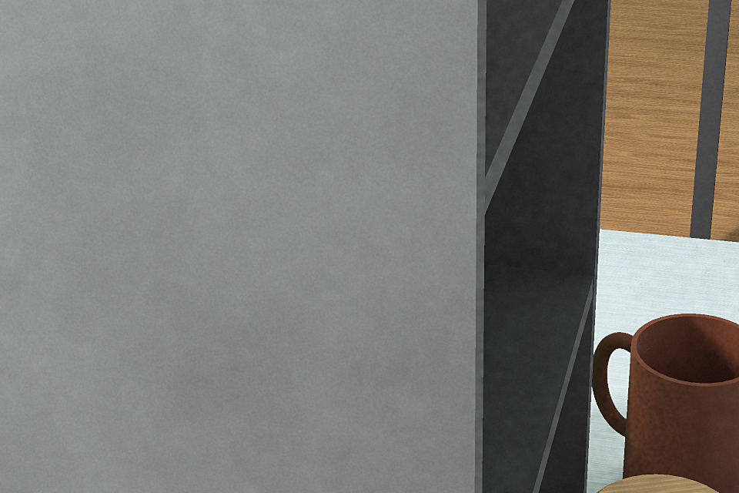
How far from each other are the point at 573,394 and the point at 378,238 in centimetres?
38.9

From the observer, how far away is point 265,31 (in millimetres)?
443

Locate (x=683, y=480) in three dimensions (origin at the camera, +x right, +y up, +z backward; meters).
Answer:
(0.154, -0.115, -0.790)

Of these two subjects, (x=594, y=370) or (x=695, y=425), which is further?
(x=594, y=370)

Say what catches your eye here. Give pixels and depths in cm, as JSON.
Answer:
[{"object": "mug", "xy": [675, 408], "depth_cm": 90.4}]

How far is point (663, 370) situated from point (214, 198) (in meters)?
0.552

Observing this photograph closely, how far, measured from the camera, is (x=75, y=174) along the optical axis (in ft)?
1.587

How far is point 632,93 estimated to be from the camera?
368.1cm

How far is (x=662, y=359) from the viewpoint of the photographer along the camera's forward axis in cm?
96.7

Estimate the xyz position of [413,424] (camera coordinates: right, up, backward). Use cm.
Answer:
(1.4, -5.5, -49.7)

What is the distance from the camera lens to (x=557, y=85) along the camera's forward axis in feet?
2.461

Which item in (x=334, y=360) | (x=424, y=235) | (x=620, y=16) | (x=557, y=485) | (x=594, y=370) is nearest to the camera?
(x=424, y=235)

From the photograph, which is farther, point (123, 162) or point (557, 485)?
point (557, 485)

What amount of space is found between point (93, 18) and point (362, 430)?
5.96 inches

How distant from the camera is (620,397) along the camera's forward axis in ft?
3.491

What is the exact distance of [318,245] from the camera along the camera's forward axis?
47.3 cm

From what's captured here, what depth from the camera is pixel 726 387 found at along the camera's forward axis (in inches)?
35.19

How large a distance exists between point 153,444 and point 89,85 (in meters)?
0.128
